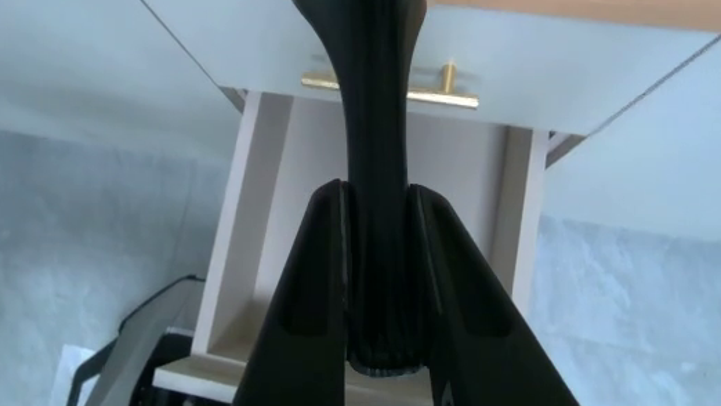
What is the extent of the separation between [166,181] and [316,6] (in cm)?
101.9

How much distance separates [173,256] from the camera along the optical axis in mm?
1053

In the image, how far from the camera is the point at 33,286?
107.2 centimetres

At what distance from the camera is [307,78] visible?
0.41 meters

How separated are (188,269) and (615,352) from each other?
95.8 cm

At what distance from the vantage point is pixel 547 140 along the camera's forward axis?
1.700 feet

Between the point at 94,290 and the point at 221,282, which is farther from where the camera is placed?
the point at 94,290

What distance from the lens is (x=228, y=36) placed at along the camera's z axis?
1.218 feet

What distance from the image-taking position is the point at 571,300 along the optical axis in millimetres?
970

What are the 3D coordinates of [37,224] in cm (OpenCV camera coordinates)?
(-80.1, 5.3, 108.4)

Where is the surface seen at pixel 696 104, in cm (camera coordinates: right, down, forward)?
(27.8, -8.2, 38.1)

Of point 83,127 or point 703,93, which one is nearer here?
point 703,93

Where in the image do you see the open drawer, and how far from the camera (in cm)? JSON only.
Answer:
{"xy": [267, 225], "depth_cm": 66.8}

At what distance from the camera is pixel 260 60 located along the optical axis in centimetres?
41.1

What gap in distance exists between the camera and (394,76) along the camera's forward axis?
14.9 centimetres

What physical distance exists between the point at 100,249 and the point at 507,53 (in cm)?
106.2

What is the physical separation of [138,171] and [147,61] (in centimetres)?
71.5

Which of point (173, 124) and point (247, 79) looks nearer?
point (247, 79)
